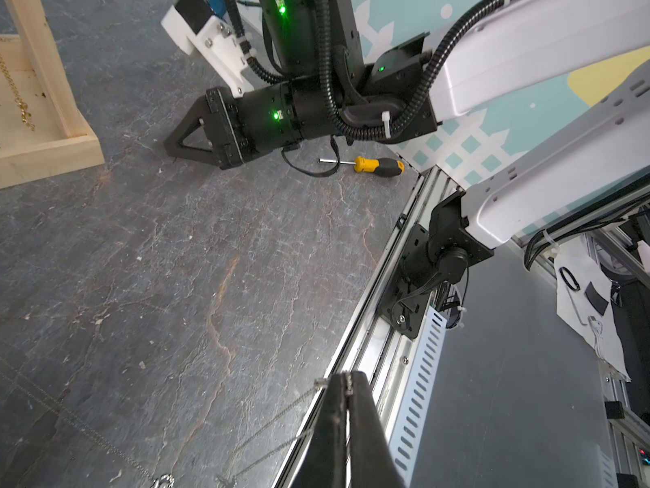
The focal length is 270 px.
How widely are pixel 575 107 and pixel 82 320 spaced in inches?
29.22

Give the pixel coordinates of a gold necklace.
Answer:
[2, 63]

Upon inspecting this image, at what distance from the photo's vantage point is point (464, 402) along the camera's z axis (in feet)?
1.237

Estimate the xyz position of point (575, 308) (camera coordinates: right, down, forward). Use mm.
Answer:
(583, 141, 596)

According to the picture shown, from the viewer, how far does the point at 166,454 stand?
24.4cm

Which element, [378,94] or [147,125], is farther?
[147,125]

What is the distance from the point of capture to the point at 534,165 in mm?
255

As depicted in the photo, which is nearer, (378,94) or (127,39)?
(378,94)

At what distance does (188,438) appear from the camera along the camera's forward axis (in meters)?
0.254

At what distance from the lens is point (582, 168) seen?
0.229 m

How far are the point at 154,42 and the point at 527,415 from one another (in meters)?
0.809

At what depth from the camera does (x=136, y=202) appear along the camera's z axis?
0.326 metres

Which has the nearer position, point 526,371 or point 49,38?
point 49,38

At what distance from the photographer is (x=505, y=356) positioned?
1.468ft

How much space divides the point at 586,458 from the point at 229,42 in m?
0.739

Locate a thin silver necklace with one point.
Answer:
(320, 382)

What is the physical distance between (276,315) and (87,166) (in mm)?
263

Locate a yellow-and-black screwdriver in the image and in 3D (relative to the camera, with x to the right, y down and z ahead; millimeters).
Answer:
(377, 165), at (100, -138, 504)

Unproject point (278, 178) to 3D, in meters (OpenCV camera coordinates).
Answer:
(-0.071, -0.096, 0.426)

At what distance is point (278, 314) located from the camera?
0.333m
